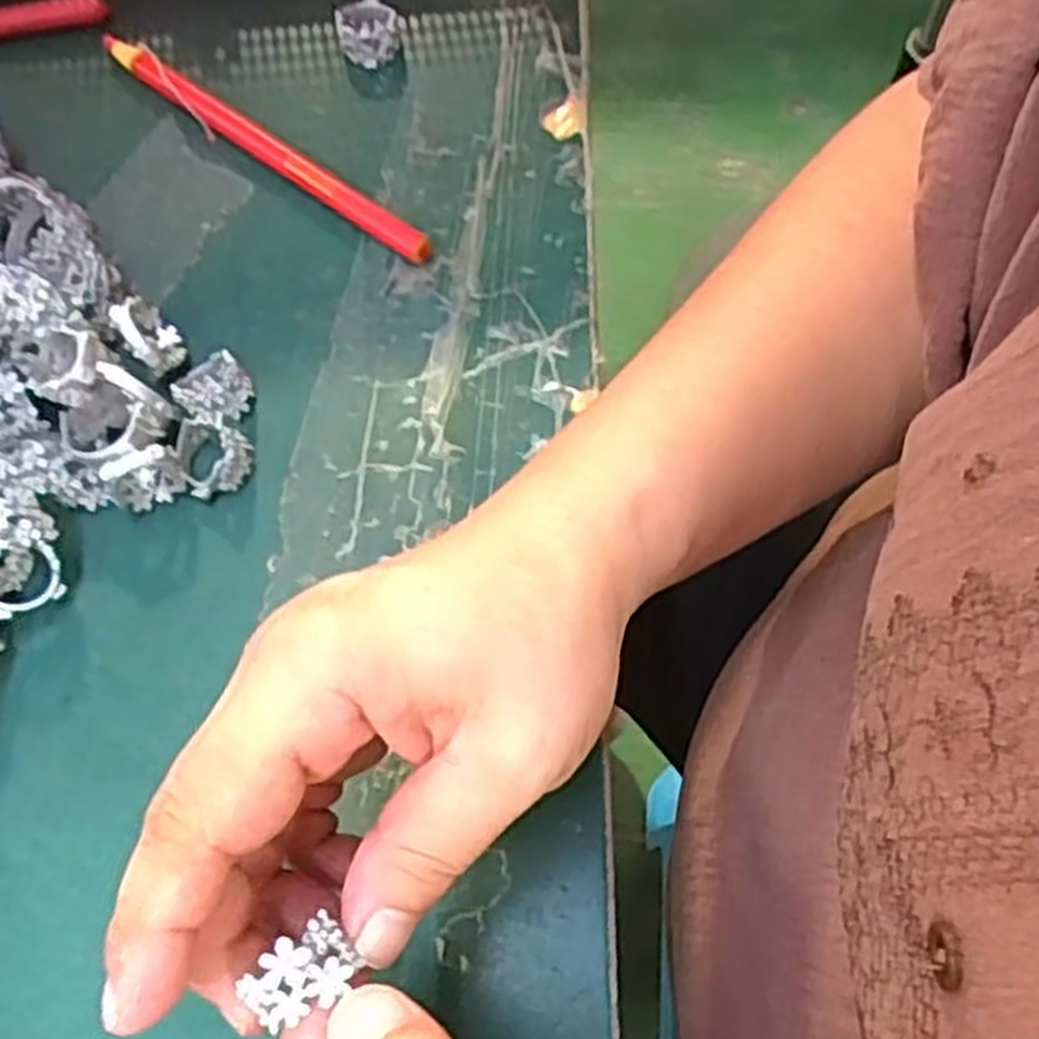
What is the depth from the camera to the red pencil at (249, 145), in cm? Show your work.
Opposite edges: (102, 38), (428, 257)
Real size across the view ≈ 13.1 cm
Apparent size = √((428 − 102)² + (257 − 38)²) = 393 px
Focal length ≈ 1020 px
Depth = focal length × real size / apparent size = 1020 × 13.1 / 393 = 34.0 cm
